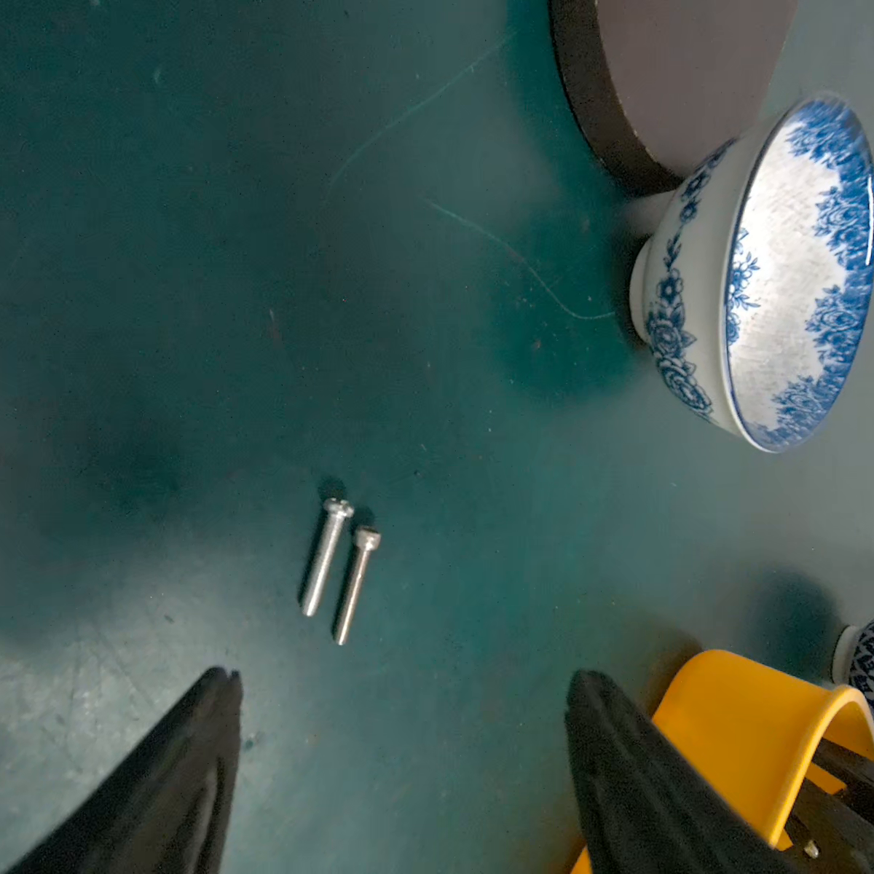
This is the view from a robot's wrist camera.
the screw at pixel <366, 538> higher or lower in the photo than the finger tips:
Higher
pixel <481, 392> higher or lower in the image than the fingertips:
Higher
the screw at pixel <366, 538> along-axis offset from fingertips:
5.6 centimetres
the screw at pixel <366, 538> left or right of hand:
Left
